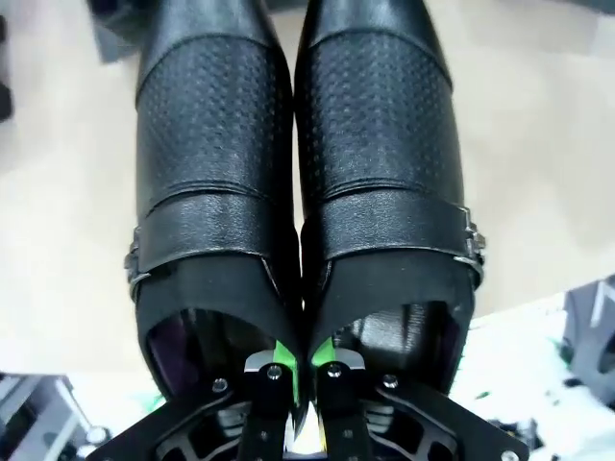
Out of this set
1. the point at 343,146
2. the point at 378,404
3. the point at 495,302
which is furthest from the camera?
the point at 495,302

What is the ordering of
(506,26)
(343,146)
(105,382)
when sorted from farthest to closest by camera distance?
(105,382) → (506,26) → (343,146)

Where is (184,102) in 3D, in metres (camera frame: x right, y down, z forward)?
(-0.046, -0.050, 0.119)

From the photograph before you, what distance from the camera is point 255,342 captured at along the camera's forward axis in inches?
4.83

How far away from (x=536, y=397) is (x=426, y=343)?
1.670ft

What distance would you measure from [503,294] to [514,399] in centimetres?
25.6

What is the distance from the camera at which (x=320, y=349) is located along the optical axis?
111mm

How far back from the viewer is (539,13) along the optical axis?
303 mm

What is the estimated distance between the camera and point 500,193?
0.369 m

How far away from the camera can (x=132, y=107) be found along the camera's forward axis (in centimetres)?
33.1

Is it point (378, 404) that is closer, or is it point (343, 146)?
point (378, 404)

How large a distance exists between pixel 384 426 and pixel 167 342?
81mm

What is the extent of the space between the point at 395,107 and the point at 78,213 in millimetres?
393

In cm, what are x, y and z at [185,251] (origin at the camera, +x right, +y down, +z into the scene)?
(-3.9, 0.5, 10.7)

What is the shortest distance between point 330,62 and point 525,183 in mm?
354

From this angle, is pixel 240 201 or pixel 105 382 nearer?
pixel 240 201

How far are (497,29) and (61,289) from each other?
642 mm

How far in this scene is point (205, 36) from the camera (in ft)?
0.398

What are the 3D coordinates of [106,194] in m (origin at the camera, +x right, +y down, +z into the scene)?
(-0.232, -0.048, 0.356)

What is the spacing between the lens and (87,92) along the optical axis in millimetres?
322

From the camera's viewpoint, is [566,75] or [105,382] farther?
[105,382]

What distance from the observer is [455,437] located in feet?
0.244

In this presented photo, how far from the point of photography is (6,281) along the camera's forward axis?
382 millimetres
